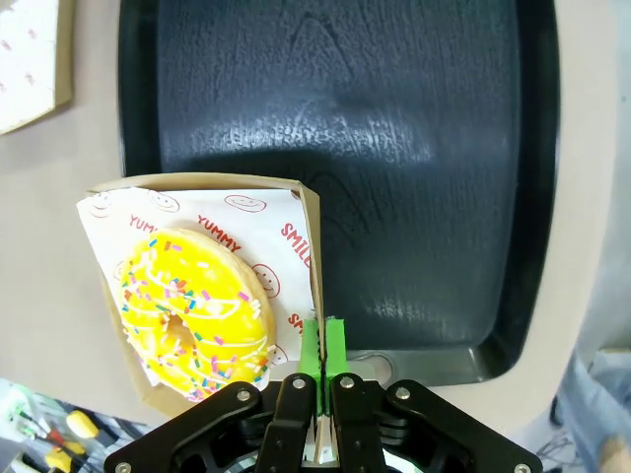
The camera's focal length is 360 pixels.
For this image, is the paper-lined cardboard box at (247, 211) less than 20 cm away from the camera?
yes
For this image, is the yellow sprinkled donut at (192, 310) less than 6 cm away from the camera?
no
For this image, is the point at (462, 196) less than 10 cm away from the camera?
no
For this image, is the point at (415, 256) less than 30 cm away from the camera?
yes
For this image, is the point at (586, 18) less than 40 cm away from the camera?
yes
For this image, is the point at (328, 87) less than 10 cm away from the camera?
no
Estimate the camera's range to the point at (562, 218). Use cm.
23.0 cm
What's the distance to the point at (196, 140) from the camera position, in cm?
22.6 cm
